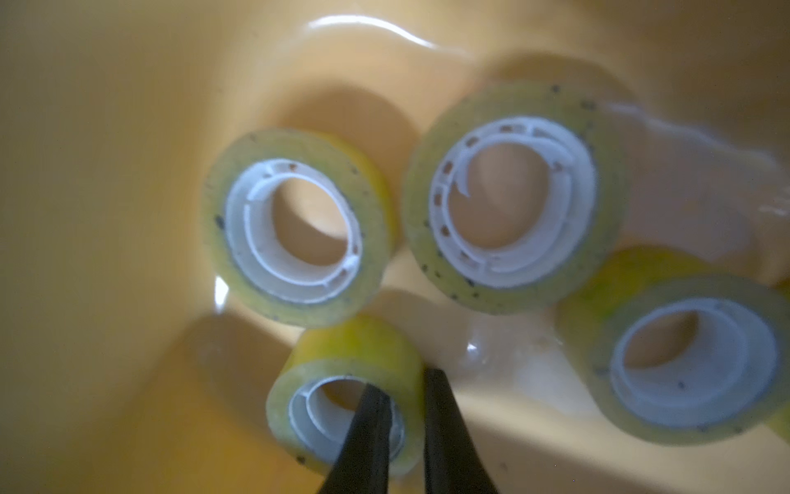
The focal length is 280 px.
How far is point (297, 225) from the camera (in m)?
0.079
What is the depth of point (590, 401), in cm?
9.1
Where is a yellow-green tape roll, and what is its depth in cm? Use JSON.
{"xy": [519, 276], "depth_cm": 6.5}
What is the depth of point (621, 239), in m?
0.073
